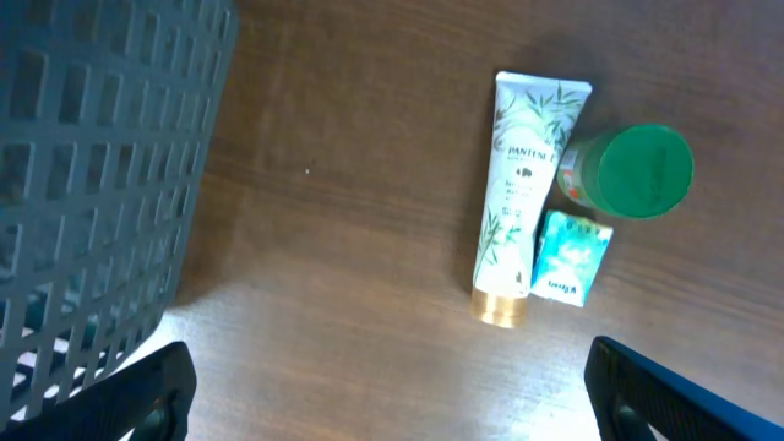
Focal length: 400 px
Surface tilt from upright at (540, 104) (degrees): 65
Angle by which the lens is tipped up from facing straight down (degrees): 9
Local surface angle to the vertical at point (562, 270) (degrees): 82
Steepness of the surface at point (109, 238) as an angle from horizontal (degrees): 83
